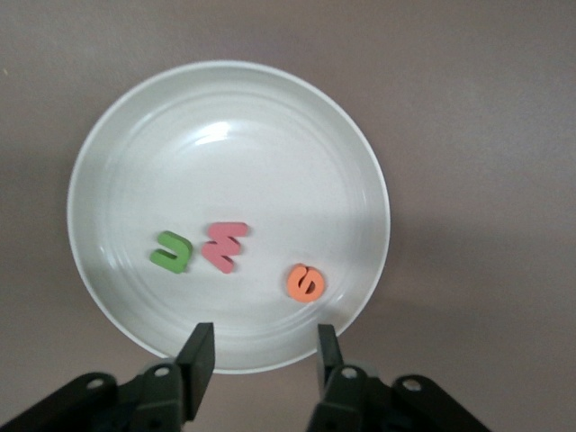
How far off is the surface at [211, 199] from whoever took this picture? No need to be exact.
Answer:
Looks like 9 inches.
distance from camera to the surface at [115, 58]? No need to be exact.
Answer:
About 9 inches.
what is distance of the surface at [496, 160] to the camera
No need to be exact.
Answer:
I'd say 9 inches.
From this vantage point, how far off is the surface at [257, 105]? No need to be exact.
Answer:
Somewhere near 8 inches.
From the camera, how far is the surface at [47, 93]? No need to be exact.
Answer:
Close to 9 inches.
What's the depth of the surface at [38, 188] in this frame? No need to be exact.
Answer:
The depth is 9 inches.
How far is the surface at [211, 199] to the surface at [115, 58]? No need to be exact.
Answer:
Looks like 4 inches.
